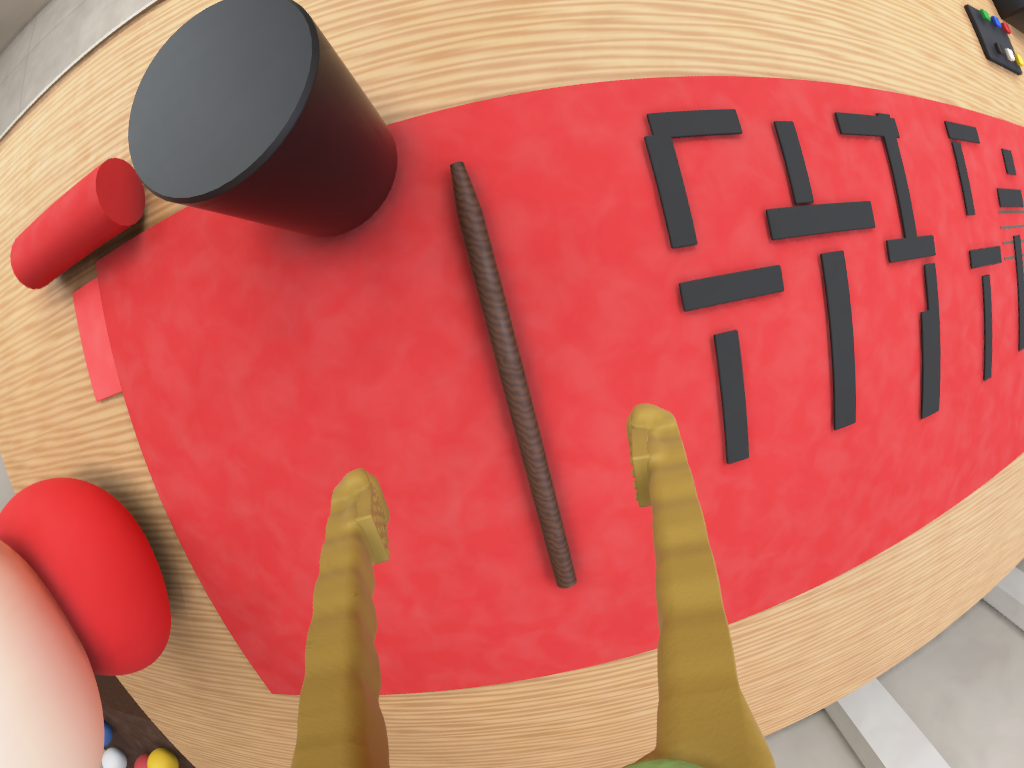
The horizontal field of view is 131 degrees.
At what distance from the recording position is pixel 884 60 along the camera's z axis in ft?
1.213

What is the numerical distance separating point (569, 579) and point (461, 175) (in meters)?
0.434

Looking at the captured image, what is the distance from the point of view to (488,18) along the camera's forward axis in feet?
1.213

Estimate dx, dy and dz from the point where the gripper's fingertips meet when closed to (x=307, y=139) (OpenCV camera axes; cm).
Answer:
(-11.4, -17.2, 4.2)

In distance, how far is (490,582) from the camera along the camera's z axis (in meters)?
0.490

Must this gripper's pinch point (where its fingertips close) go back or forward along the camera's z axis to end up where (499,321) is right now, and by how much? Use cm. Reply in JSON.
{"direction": "forward", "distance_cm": 23.7}

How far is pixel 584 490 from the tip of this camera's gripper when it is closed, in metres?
0.320

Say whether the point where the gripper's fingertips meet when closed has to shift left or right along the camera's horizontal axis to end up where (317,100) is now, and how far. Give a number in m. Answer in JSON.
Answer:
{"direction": "left", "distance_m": 0.105}

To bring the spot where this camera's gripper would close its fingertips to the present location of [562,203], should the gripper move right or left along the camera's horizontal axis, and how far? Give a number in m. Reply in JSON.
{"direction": "right", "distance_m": 0.052}

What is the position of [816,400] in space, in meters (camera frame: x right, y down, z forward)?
(0.370, 0.020, 0.459)

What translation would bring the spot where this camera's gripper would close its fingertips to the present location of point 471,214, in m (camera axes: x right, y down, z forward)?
(-0.034, -0.186, 0.216)

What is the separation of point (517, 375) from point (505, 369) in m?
0.013

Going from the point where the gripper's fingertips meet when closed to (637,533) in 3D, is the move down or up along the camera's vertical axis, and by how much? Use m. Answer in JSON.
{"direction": "down", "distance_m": 0.140}

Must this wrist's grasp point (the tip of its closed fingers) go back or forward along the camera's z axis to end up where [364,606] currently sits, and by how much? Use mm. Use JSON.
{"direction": "back", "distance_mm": 76}

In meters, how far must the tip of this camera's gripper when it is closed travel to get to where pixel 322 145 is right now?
0.220

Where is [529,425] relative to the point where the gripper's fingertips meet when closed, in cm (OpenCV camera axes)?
(2.0, 0.8, 25.8)

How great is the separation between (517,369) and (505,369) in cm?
1.1

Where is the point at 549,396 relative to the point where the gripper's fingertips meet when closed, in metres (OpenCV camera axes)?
(0.041, -0.020, 0.277)

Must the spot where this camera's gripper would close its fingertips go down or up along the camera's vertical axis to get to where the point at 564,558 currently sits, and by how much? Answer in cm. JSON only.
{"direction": "down", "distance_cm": 15.8}

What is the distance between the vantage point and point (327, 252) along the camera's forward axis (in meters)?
0.411
